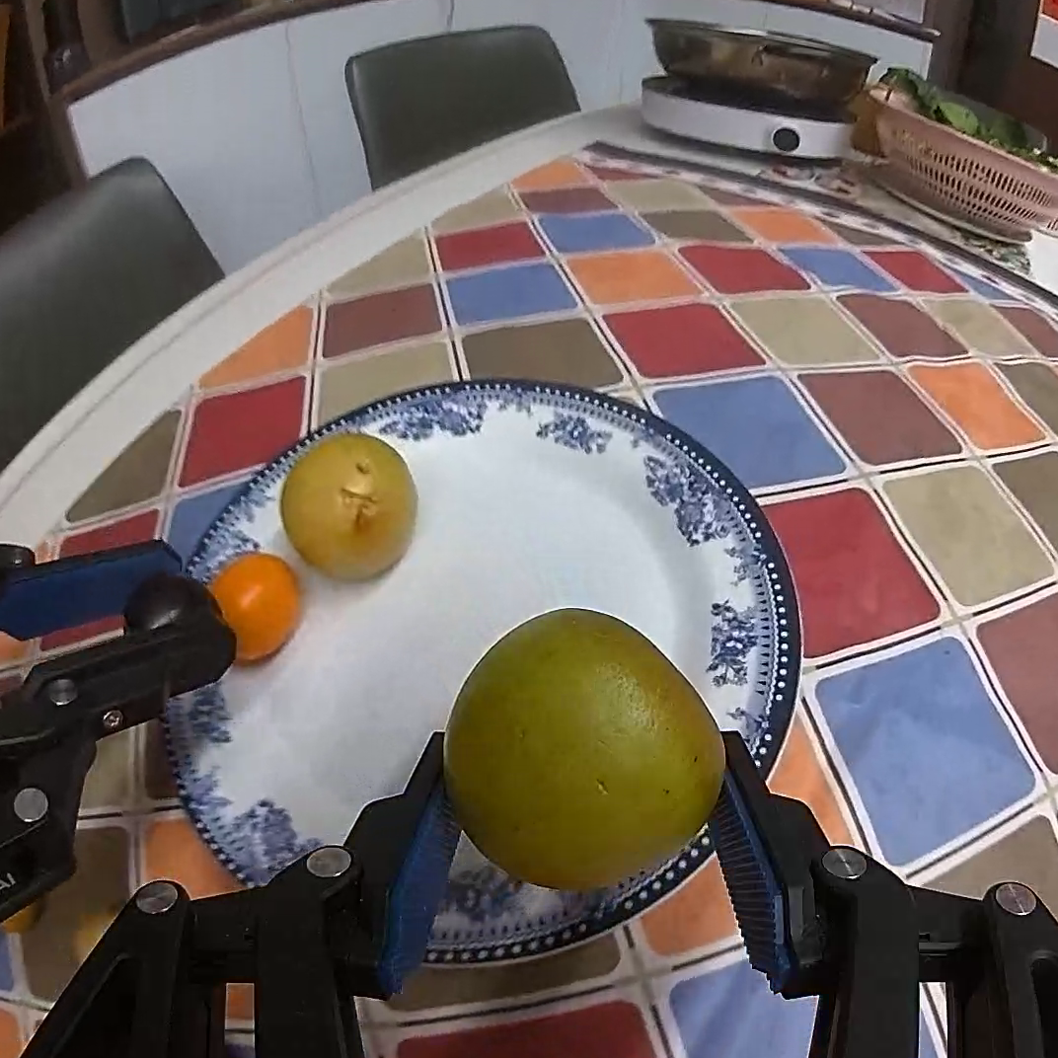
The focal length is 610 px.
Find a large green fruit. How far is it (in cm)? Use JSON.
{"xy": [582, 749], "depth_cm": 8.5}
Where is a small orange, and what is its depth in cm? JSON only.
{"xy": [259, 606], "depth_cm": 17.2}
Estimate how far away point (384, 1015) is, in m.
0.13
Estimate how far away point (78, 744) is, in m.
0.08
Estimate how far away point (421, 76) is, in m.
0.56
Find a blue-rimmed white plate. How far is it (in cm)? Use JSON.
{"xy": [538, 537], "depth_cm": 21.4}
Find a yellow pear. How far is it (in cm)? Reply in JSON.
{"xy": [347, 519], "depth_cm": 17.5}
